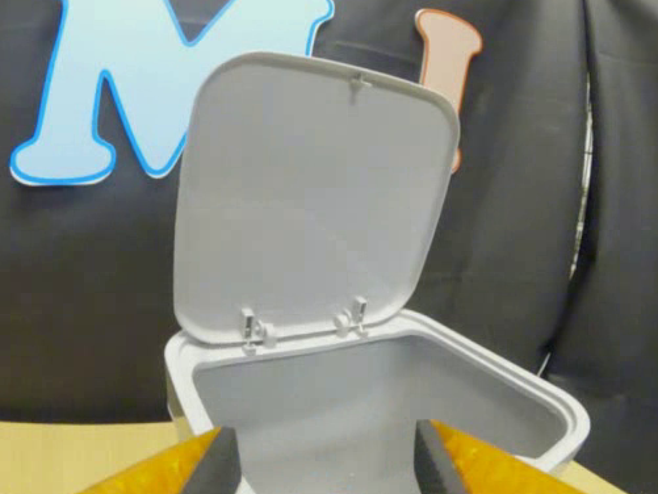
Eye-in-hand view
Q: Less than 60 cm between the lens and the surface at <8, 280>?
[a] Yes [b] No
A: a
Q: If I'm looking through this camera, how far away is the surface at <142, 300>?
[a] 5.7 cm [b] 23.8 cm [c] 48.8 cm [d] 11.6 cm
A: c
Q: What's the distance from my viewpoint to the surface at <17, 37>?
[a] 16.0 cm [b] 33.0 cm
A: b
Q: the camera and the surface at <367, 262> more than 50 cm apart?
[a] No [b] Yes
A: a
